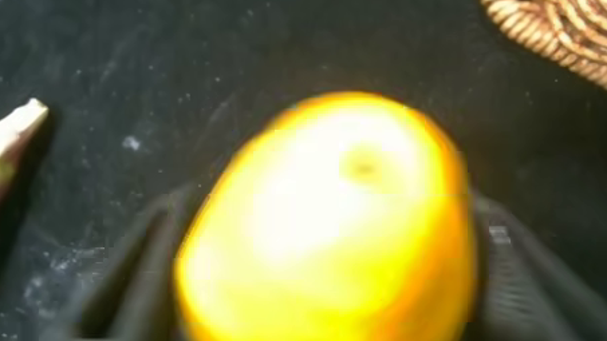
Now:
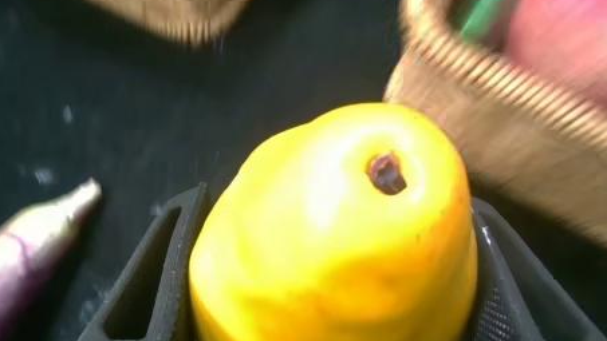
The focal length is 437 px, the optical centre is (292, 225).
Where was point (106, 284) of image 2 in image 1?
[63, 251]
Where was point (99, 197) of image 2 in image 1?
[45, 122]
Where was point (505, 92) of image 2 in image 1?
out of view
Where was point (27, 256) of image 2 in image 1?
out of view
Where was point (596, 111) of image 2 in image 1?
out of view
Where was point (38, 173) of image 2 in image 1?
out of view
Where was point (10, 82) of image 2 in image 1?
out of view
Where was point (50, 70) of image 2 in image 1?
out of view
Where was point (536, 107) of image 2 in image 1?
out of view
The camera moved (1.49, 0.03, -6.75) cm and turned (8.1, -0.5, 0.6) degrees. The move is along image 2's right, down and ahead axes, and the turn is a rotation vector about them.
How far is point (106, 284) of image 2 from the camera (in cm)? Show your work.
In image 1: (63, 251)
Lens distortion: small
Without the rotation = (63, 251) rotated by (-8.1, 0.5, -0.6) degrees = (64, 316)
Parallax in x = 64 − 106 = -42 px
Pixels from centre = 64 − 292 = -228 px
Depth = (focal length × move right − pixels from centre × move ahead) / parallax = (437 × 1.49 − (-228) × (-6.75)) / (-42) = (651.13 − 1539) / (-42) = -887.87 / (-42) = 21.1 cm
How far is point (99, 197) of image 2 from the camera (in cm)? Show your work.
In image 1: (45, 122)
Lens distortion: small
Without the rotation = (45, 122) rotated by (-8.1, 0.5, -0.6) degrees = (55, 188)
Parallax in x = 55 − 99 = -44 px
Pixels from centre = 55 − 292 = -237 px
Depth = (focal length × move right − pixels from centre × move ahead) / parallax = (437 × 1.49 − (-237) × (-6.75)) / (-44) = (651.13 − 1599.75) / (-44) = -948.62 / (-44) = 21.6 cm
